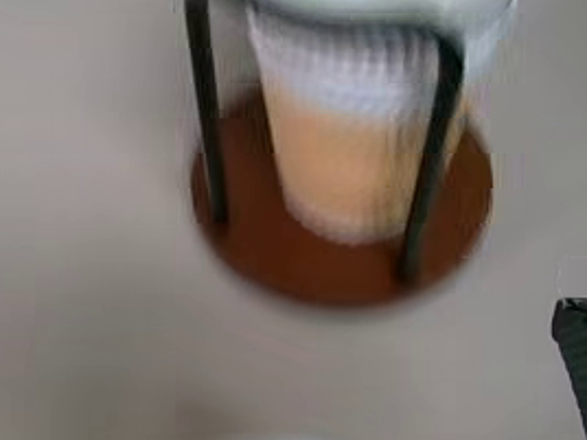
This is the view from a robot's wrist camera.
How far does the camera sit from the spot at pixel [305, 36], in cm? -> Somewhere near 21.5 cm.
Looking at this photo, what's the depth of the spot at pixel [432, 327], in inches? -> Around 11.5 in.
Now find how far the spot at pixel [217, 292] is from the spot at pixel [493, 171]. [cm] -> Best guess: 10.9 cm.
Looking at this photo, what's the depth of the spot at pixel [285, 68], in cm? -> 23.5 cm, roughly.
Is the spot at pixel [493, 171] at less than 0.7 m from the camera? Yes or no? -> yes
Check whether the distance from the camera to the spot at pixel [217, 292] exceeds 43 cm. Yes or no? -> no
